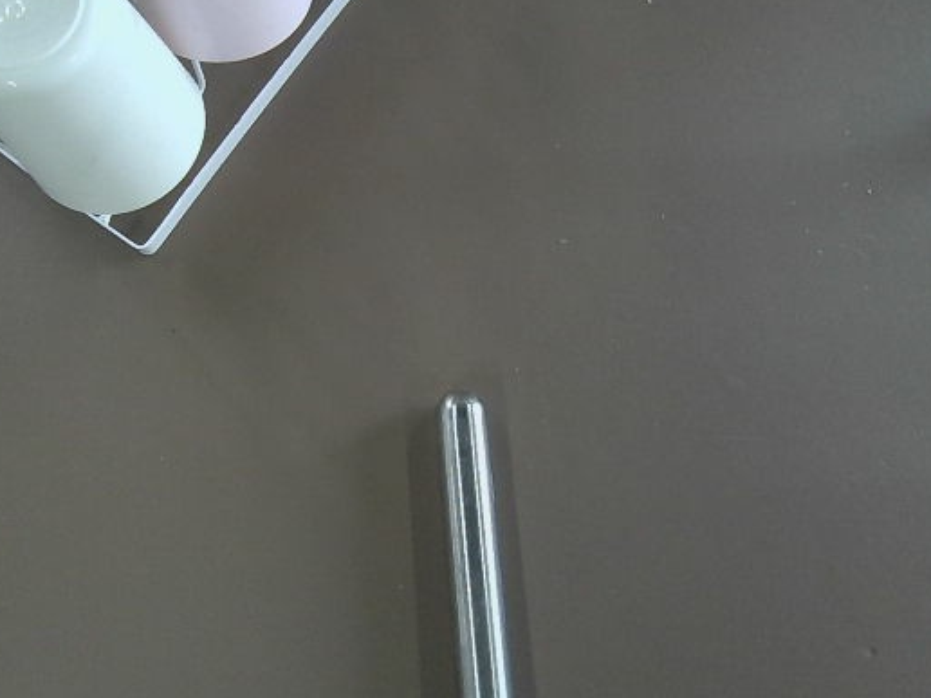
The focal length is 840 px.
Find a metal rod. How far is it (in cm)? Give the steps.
Location: (479, 606)
Edge pixels: (452, 563), (499, 559)
Size in the image = √((499 - 452)² + (563 - 559)²) = 47 px
Physical size ≈ 2.1 cm
Distance = focal length × physical size / size in the image = 840 × 2.1 / 47 = 37.5 cm
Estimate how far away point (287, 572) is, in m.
0.388
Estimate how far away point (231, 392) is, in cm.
40.1
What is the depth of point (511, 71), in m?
0.427
